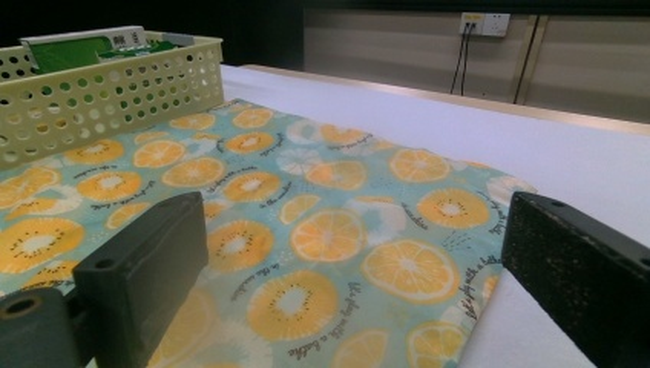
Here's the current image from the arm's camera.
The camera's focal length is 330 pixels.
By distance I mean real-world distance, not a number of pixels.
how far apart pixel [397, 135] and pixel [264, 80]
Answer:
Around 0.301 meters
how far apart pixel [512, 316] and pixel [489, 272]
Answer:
Around 0.027 meters
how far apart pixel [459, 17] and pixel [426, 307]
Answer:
Around 1.476 meters
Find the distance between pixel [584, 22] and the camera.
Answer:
Around 1.141 meters
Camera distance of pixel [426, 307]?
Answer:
Around 0.164 meters
